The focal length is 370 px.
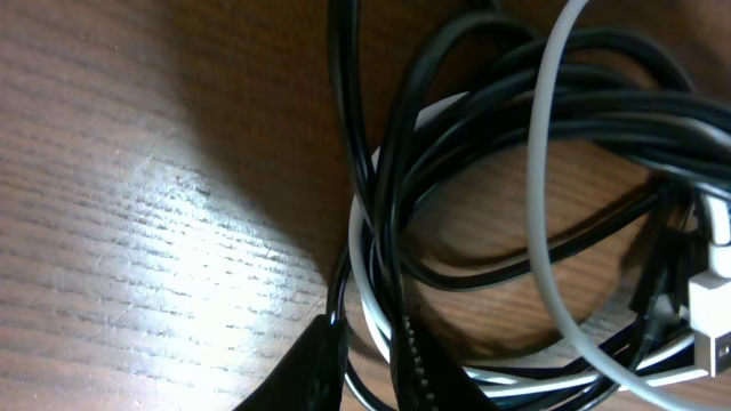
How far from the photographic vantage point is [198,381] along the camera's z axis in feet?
0.382

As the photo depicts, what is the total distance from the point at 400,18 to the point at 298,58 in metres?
0.023

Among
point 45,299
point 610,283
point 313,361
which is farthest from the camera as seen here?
point 610,283

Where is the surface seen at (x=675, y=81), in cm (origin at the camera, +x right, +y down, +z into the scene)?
(7.5, -3.1, 9.0)

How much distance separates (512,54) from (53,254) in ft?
0.387

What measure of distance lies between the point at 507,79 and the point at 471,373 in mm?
94

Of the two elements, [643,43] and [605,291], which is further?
[605,291]

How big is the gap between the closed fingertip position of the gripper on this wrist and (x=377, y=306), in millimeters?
9

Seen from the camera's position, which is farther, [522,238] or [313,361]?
[522,238]

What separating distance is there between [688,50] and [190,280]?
140 mm

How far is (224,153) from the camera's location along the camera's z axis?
85mm

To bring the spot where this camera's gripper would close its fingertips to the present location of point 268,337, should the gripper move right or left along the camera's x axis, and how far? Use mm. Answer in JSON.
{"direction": "left", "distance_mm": 29}

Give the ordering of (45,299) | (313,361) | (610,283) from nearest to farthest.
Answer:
1. (313,361)
2. (45,299)
3. (610,283)

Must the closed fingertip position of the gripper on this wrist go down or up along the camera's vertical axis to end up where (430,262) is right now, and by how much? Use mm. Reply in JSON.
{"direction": "up", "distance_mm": 17}

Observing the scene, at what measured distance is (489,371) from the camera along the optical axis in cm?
12.6

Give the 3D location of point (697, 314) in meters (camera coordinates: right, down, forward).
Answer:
(0.095, 0.031, 0.106)

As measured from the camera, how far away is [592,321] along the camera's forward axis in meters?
0.133

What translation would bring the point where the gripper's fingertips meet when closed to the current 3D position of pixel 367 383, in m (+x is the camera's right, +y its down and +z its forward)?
(0.001, 0.028, 0.033)

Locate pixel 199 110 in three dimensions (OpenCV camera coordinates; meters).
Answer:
(-0.037, -0.021, 0.080)

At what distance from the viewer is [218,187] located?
0.291 ft

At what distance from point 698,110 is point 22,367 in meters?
0.186

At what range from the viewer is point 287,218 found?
0.095 metres

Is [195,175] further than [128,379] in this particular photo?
No

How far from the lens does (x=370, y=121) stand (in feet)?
0.285

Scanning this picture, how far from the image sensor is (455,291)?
112mm

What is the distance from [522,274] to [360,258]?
52mm

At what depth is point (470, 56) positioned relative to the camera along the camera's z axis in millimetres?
85
